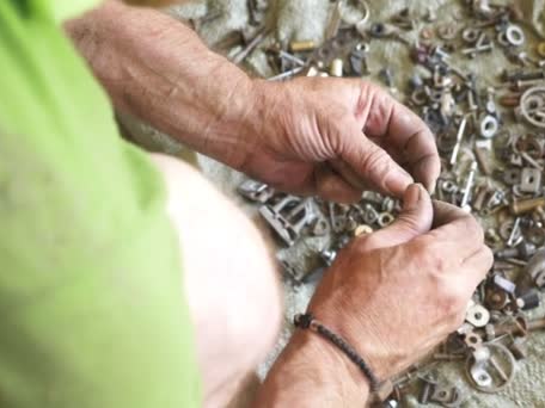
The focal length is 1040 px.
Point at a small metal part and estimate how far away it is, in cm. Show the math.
Position in the image: (288, 217)
Endpoints: (269, 224), (311, 208)
Apparent span = sqrt((311 - 269)^2 + (224 - 208)^2) = 45 px
Actual span ≈ 3.6 cm
Depth = focal length * actual span / apparent span = 1040 * 3.6 / 45 = 83.2 cm
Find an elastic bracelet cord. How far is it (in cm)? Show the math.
Position in the image: (340, 344)
Endpoints: (300, 314), (379, 382)
Apparent span = sqrt((379 - 300)^2 + (382 - 314)^2) = 104 px
Actual span ≈ 6.0 cm
Depth = focal length * actual span / apparent span = 1040 * 6.0 / 104 = 60.0 cm
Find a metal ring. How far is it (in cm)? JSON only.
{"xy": [540, 107], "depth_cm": 88.9}
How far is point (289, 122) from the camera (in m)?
0.687
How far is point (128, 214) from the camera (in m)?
0.415
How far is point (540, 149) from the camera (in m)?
0.868
